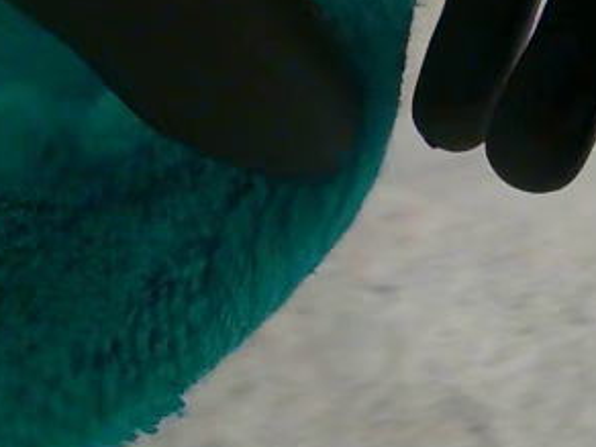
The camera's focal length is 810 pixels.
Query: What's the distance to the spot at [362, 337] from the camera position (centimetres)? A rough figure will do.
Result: 61 cm
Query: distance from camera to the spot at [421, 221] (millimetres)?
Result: 642 mm
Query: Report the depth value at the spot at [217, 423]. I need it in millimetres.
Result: 593 mm
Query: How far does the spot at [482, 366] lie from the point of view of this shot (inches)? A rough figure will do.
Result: 24 in
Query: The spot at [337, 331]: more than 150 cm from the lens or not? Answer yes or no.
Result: no
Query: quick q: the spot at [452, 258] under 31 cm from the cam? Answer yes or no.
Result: no
